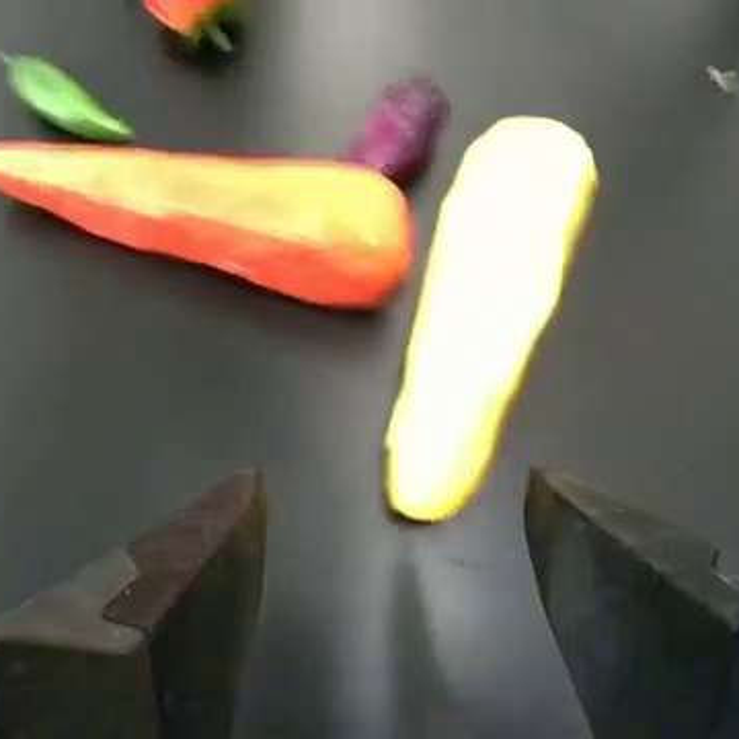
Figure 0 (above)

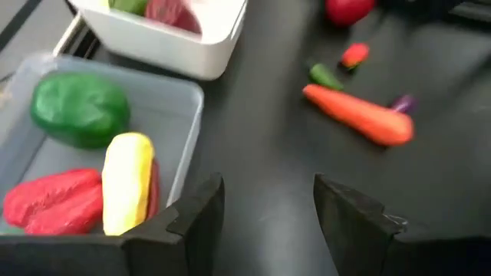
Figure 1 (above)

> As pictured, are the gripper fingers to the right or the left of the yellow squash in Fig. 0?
Left.
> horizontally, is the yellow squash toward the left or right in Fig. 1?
Left.
